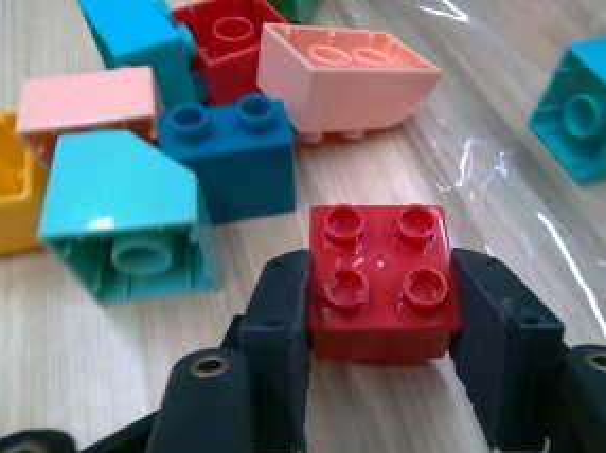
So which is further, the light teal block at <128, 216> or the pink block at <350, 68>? The pink block
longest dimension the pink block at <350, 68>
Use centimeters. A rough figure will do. Approximately 5 centimeters
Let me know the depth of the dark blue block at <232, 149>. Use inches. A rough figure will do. Approximately 4 inches
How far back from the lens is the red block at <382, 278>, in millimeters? Approximately 94 millimeters
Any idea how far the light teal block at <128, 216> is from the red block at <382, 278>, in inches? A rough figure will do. Approximately 2 inches
